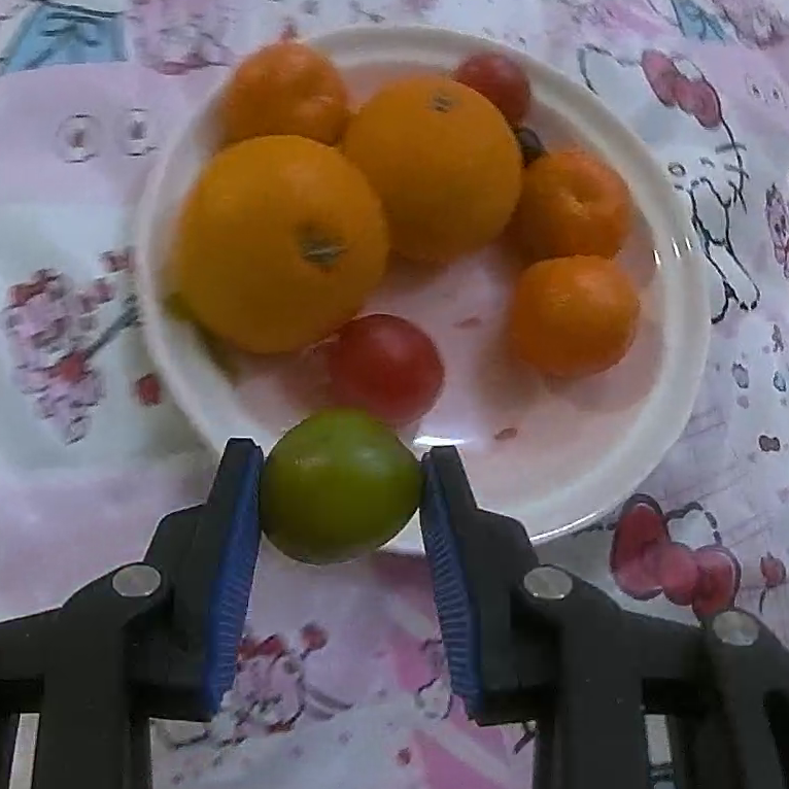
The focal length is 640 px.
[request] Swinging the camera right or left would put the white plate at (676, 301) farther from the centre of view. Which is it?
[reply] left
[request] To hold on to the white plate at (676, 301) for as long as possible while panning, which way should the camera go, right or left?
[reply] right
